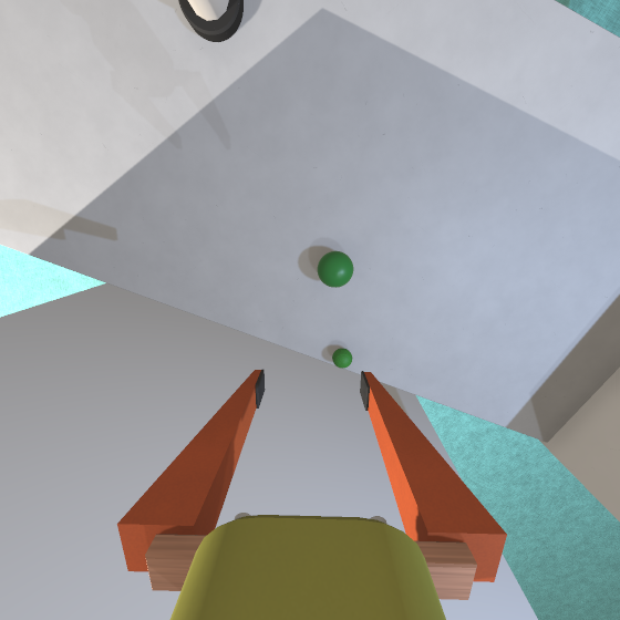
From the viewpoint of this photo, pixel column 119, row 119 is 43.4 cm away.
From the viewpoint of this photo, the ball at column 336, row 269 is 44.4 cm away.
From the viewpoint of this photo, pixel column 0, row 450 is 47.1 cm away.
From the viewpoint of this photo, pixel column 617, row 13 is 84.3 cm away.
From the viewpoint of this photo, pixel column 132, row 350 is 81.4 cm away.
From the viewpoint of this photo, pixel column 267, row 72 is 40.7 cm away.
